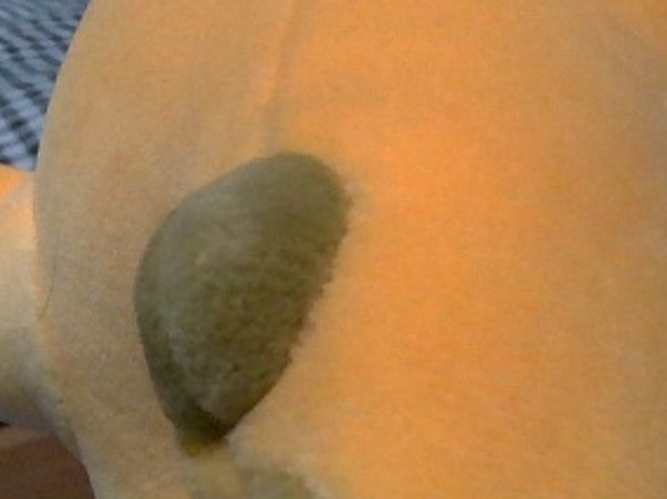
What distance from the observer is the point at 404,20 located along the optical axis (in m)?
0.08

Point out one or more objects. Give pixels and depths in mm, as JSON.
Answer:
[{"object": "plush toy", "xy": [512, 262], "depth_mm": 67}]

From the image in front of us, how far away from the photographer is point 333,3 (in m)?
0.09

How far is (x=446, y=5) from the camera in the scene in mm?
84

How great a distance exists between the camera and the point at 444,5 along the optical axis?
0.08m

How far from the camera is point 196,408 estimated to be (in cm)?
6.8

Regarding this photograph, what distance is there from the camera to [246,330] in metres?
0.07

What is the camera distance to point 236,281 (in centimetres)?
6.5

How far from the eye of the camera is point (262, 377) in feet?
0.22
